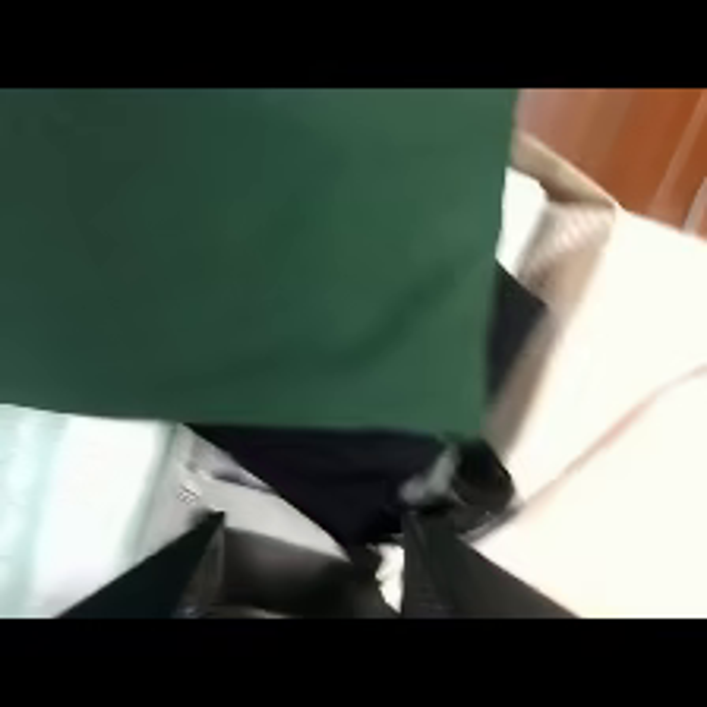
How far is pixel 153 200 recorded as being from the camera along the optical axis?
333 mm

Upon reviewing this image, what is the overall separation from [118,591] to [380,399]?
0.26 meters

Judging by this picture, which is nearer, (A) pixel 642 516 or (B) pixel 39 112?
(B) pixel 39 112

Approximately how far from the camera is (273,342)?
0.37 m

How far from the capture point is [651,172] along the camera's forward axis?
0.43 metres

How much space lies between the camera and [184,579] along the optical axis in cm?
14.9

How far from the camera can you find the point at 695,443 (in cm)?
50.2

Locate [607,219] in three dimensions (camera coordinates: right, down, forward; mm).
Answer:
(176, -102, 425)

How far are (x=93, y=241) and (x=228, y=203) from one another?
65 millimetres

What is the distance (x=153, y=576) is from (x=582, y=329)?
0.37m

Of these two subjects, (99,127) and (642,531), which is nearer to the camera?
(99,127)

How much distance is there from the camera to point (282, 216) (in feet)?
1.13

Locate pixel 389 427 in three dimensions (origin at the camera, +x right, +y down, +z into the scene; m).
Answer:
(0.046, 0.019, 0.403)

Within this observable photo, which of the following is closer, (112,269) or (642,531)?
(112,269)

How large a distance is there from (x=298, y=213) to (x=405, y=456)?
154mm

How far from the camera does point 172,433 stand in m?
0.40

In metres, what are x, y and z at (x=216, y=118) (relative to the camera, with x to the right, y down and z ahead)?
(-0.041, -0.123, 0.325)

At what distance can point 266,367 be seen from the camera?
1.224 ft

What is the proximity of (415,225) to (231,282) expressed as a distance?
9.5 centimetres

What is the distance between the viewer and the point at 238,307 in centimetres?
35.7

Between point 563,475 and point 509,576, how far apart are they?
359 mm
